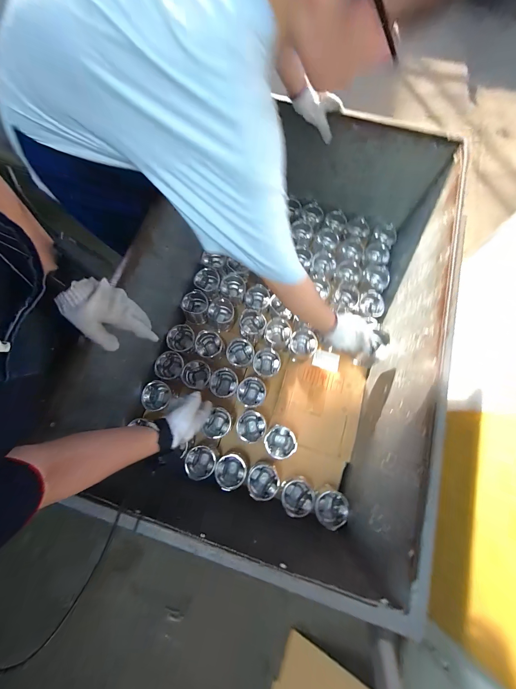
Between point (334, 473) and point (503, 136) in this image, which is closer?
point (334, 473)

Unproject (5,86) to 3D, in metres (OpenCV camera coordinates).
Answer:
(-0.389, -0.399, 0.386)

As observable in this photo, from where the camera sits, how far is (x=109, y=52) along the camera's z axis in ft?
0.99

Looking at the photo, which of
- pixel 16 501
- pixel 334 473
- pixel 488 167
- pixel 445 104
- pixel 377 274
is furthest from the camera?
pixel 445 104

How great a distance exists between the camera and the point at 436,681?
703 mm

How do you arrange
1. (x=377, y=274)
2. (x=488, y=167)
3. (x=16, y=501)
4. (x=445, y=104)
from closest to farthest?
(x=16, y=501), (x=377, y=274), (x=488, y=167), (x=445, y=104)

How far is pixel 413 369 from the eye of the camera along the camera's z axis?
0.60m

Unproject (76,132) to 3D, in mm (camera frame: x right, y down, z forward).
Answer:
(-298, -347, 411)

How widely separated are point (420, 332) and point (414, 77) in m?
2.28

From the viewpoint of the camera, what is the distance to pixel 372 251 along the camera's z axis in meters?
1.00

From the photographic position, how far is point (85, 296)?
1.260 feet

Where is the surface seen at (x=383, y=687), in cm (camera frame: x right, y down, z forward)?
(38.3, 104.6, 76.4)

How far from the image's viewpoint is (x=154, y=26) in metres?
0.28

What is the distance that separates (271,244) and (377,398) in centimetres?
62.3

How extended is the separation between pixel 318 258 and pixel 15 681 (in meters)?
1.45

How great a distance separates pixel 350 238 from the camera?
0.96 meters

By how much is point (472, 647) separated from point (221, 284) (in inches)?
48.62

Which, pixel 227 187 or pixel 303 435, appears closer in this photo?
pixel 227 187

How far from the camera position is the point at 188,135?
1.111ft

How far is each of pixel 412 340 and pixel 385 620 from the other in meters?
0.54

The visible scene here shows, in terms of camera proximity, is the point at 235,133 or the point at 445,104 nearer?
the point at 235,133

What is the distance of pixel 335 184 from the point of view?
2.918 ft

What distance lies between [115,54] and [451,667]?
1.55m
